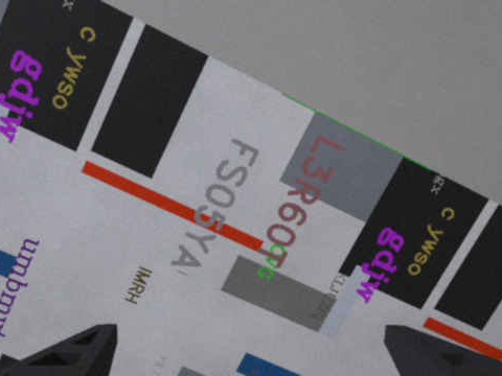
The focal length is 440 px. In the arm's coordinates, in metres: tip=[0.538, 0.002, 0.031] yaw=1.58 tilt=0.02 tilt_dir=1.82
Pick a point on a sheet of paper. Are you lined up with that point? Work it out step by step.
Sheet of paper: at (162, 209)
Going straight down, the gripper lands at: (233, 245)
Gap right in the picture ≈ -0.023 m
Gap up in the picture ≈ 0.012 m
Picture right, in the arm's axes = (cos(yaw), sin(yaw)) = (cos(1.58), sin(1.58)) = (-0.009, 1.000)
Picture up, in the arm's axes = (-sin(yaw), cos(yaw)) = (-1.000, -0.009)
Move = gap right · picture right + gap up · picture up = -0.023 · (-0.009, 1.000) + 0.012 · (-1.000, -0.009) = (-0.012, -0.023) m
Goal = tip + move = (0.538, 0.002) + (-0.012, -0.023) = (0.526, -0.021) m
Length of the move = √((-0.012)² + (-0.023)²) = 0.026 m
Lined up (within 0.02 m)? 0.026 ≥ 0.02, so no
